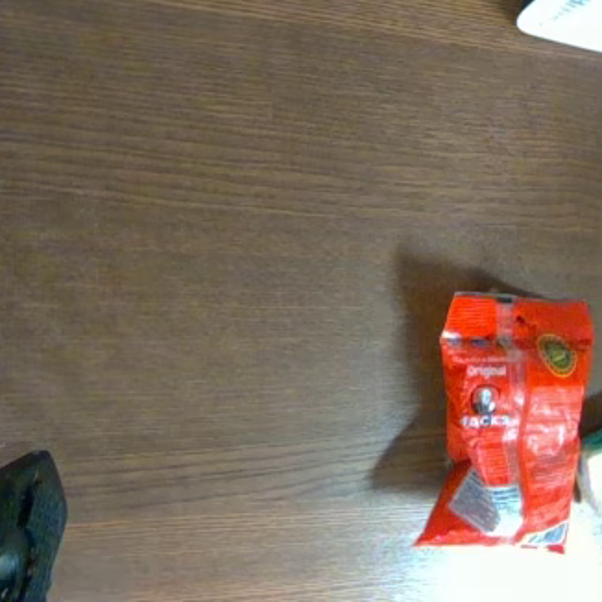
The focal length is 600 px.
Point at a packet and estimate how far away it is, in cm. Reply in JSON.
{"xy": [517, 342], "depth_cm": 34.6}
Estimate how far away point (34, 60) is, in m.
0.303
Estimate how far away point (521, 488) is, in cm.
34.8
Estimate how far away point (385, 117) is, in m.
0.348
